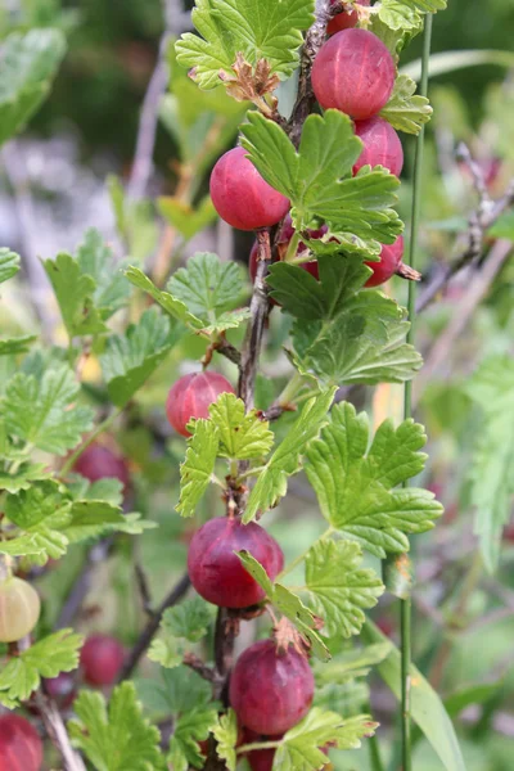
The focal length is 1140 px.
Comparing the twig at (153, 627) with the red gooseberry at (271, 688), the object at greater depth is the twig.
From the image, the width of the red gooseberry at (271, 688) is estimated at 0.016 m.
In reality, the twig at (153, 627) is 0.003 m wide.
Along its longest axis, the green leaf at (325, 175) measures 0.033 m.
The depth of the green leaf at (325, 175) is 0.194 m.
